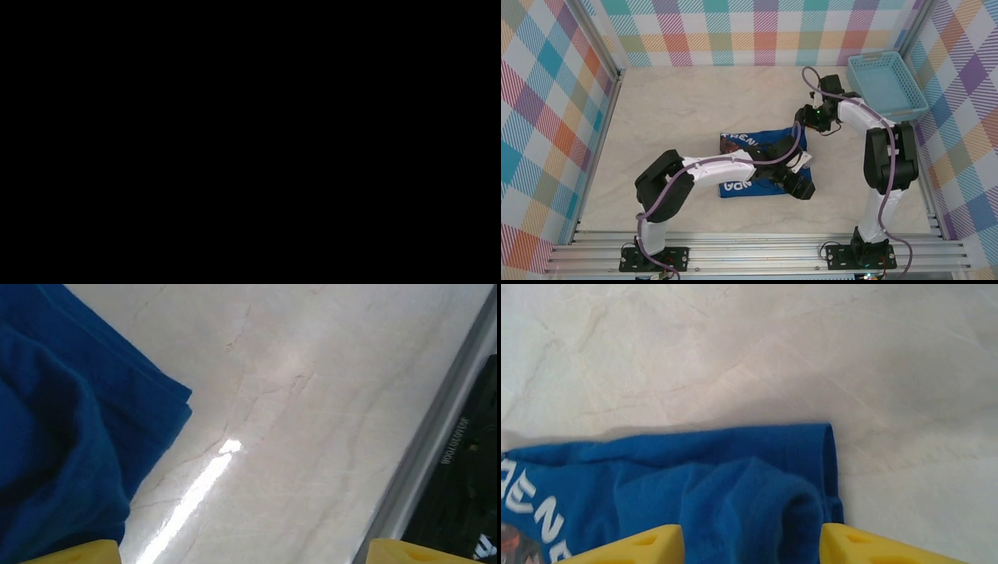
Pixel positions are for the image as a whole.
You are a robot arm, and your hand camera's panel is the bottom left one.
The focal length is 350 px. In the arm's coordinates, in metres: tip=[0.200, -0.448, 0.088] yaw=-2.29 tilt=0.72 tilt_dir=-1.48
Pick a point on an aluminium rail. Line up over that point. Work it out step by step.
Aluminium rail: at (441, 444)
Spot straight below the gripper: (161, 514)
Offset right in the picture ≈ 0.213 m
Offset up in the picture ≈ 0.027 m
Picture right, in the arm's axes = (cos(yaw), sin(yaw)) = (cos(-2.29), sin(-2.29)) = (-0.659, -0.752)
Picture up, in the arm's axes = (-sin(yaw), cos(yaw)) = (0.752, -0.659)
Move = offset right × picture right + offset up × picture up = 0.213 × (-0.659, -0.752) + 0.027 × (0.752, -0.659) = (-0.120, -0.178) m
New position = tip + move = (0.200, -0.448) + (-0.120, -0.178) = (0.080, -0.626) m
Distance to move = √((-0.120)² + (-0.178)²) = 0.215 m
Lined up to begin with (within 0.02 m)? 0.215 ≥ 0.02, so no
